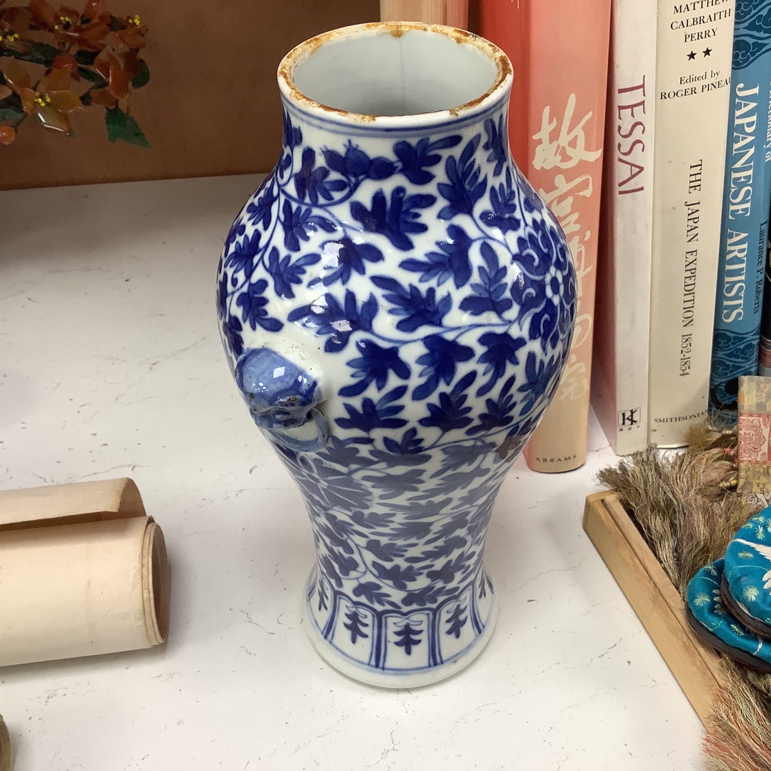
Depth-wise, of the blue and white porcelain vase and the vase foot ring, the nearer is the blue and white porcelain vase.
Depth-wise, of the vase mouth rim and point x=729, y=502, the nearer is the vase mouth rim.
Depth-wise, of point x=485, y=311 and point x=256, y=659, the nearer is point x=485, y=311.
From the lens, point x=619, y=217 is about 0.841 m away.
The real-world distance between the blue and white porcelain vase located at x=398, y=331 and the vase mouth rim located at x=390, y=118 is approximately 0.089 m.
